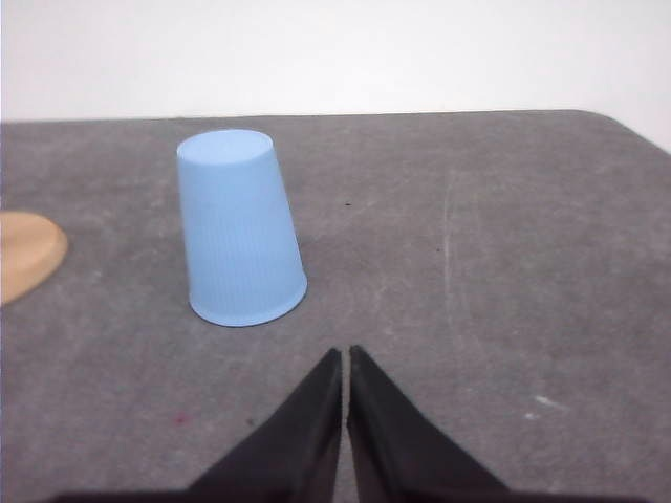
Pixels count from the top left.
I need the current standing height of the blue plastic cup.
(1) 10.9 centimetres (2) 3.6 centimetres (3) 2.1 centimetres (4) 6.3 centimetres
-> 1
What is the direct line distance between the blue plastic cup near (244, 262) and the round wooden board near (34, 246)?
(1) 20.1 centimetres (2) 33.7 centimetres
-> 1
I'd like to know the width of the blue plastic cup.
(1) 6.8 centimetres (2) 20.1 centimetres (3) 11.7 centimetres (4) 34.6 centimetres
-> 1
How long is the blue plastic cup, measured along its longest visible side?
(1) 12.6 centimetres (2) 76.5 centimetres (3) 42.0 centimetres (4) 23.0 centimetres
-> 1
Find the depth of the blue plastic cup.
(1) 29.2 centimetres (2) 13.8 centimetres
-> 1
